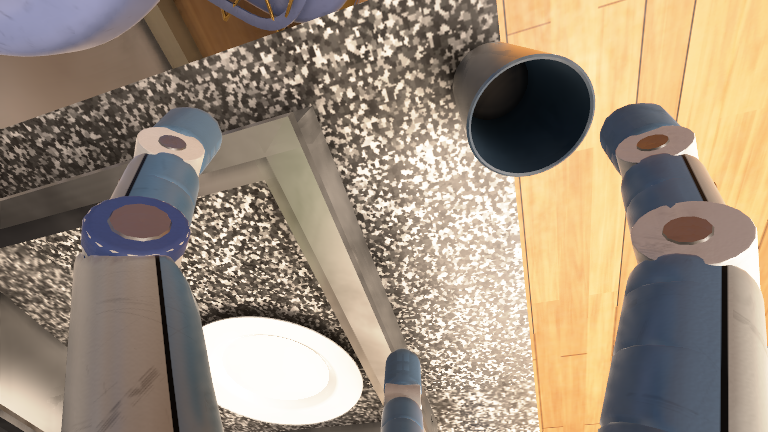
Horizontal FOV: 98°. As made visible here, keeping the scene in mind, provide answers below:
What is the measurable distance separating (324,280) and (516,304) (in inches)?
9.84

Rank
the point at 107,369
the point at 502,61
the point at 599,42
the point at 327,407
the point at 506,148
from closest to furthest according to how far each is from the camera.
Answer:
the point at 107,369 < the point at 502,61 < the point at 506,148 < the point at 327,407 < the point at 599,42

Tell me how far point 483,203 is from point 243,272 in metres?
0.287

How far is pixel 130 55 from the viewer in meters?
0.941

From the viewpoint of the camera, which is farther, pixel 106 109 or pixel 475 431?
pixel 475 431

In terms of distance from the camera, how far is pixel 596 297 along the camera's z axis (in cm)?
159.5

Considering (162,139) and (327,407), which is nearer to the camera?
(162,139)

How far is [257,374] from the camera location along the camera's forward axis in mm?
508

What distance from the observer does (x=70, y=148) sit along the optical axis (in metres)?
0.329

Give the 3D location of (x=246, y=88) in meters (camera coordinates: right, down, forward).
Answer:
(-0.117, -0.109, 0.289)

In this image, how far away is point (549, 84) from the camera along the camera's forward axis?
22.7cm

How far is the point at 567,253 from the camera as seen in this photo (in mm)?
1468

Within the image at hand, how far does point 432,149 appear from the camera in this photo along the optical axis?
0.309 m

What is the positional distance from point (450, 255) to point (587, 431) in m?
2.639

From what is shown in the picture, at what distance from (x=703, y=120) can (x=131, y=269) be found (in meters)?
1.594

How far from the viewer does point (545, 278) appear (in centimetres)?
155.0

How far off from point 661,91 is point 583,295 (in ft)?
3.029

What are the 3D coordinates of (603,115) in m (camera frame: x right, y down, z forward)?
(0.747, -0.342, 1.151)

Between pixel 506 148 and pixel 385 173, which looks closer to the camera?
pixel 506 148

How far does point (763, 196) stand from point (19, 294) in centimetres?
209.4

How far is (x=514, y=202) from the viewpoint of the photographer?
333 mm

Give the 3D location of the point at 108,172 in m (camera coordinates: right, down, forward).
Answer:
(-0.187, -0.030, 0.230)

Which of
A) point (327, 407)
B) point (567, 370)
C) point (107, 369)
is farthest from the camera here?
point (567, 370)
